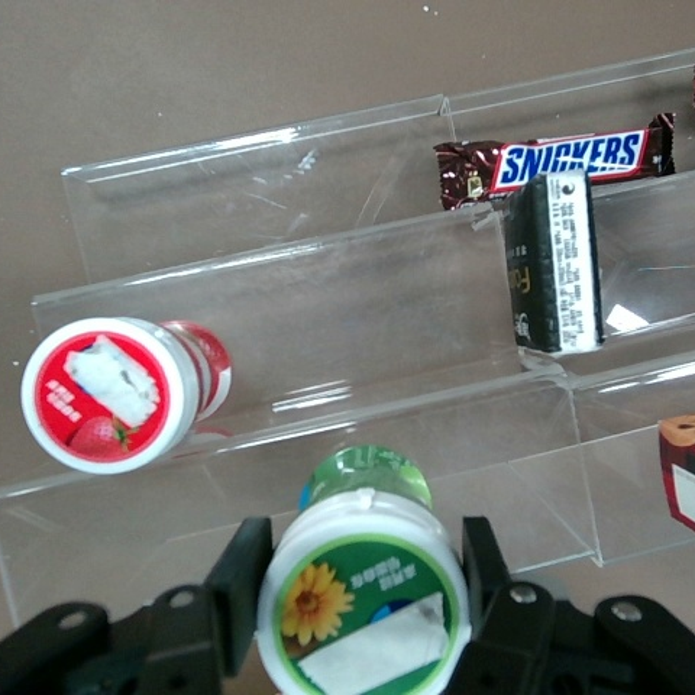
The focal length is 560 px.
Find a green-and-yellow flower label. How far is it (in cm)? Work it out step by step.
Location: (364, 595)
Edges: (275, 614), (456, 614)
Span in the image = 456 - 275 = 181 px
True span ~ 4.4 cm
Depth = focal length * true span / span in the image = 560 * 4.4 / 181 = 13.6 cm
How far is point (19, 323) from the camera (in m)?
0.352
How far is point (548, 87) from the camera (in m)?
0.367
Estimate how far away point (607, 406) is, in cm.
23.4
